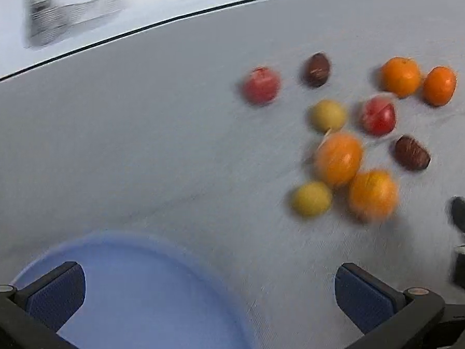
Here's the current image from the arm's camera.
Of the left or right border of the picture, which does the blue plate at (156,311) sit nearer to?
left

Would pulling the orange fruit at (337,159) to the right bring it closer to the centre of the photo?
no

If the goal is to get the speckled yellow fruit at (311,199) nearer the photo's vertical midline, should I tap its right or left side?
right

